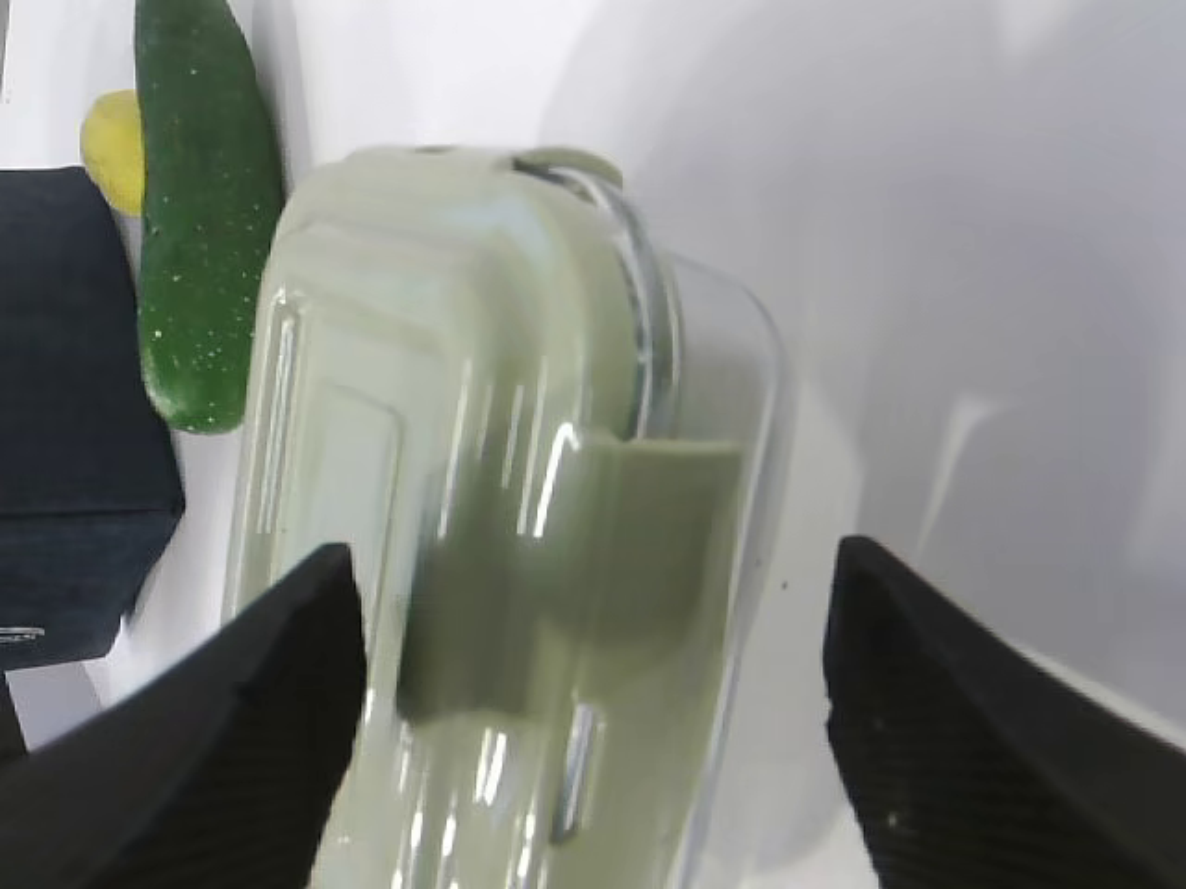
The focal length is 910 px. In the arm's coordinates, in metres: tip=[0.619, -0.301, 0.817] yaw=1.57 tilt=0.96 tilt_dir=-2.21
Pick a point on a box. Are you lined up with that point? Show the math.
Box: at (503, 538)
Going straight down, the gripper lands at: (588, 601)
Offset right in the image: about 0.005 m, ignoring height (the point only appears left of the landing spot because of the viewpoint)
Offset up in the image: about 0.009 m
Image right, in the arm's axes = (cos(yaw), sin(yaw)) = (cos(1.57), sin(1.57)) = (0.001, 1.000)
Image up, in the arm's axes = (-sin(yaw), cos(yaw)) = (-1.000, 0.001)
Move = offset right * image right + offset up * image up = 0.005 * (0.001, 1.000) + 0.009 * (-1.000, 0.001) = (-0.009, 0.005) m
Goal = tip + move = (0.619, -0.301) + (-0.009, 0.005) = (0.610, -0.296) m
Length of the move = sqrt((-0.009)^2 + 0.005^2) = 0.010 m
Lined up (within 0.02 m)? 0.010 < 0.02, so yes
